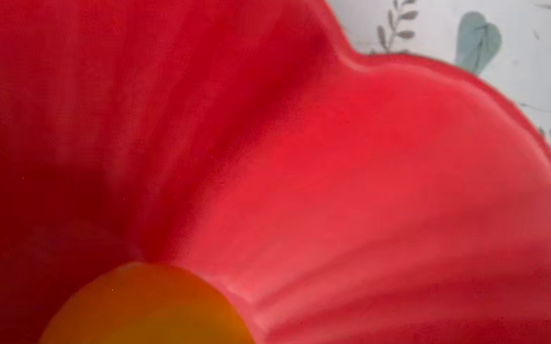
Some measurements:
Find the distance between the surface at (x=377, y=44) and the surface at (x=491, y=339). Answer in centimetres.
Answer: 8.2 cm.
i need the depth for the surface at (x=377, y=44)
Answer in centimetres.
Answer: 15.9 cm.
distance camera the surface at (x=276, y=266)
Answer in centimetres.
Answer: 12.2 cm.
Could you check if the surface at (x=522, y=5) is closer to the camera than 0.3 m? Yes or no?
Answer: Yes.
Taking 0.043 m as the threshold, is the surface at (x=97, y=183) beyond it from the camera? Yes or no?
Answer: Yes.
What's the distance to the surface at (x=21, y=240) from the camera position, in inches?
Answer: 4.0 in.
